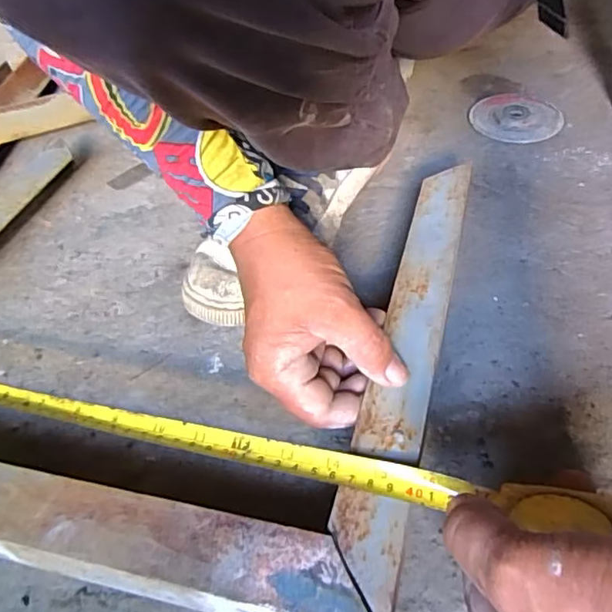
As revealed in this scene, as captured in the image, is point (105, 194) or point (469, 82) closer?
point (105, 194)

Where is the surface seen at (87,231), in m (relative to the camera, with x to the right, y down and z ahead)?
(-0.201, -0.070, 0.528)

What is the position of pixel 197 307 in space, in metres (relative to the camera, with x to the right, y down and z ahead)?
(-0.077, 0.000, 0.408)

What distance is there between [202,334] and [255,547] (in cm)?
18.5

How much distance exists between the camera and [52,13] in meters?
0.15

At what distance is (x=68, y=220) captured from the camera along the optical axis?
1.779ft

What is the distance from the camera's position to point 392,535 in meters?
0.27

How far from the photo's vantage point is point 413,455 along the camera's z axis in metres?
0.30

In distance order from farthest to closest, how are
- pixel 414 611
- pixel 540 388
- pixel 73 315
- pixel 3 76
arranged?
pixel 3 76
pixel 73 315
pixel 540 388
pixel 414 611

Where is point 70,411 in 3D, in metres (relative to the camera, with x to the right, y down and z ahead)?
(-0.138, 0.061, 0.344)

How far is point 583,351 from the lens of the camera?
37.5cm

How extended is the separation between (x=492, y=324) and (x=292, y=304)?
0.554 feet

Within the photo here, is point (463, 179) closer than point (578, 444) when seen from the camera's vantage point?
No

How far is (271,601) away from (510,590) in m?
0.11

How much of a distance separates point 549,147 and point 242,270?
377 millimetres

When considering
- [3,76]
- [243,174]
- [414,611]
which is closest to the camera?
[414,611]

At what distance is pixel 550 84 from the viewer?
62.4 centimetres

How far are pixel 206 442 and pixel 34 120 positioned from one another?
0.46m

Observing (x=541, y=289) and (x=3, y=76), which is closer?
(x=541, y=289)

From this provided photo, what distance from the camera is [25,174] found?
0.53 m

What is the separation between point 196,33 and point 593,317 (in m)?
0.34

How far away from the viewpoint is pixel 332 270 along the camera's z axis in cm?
31.6

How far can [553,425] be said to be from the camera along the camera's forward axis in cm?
34.2
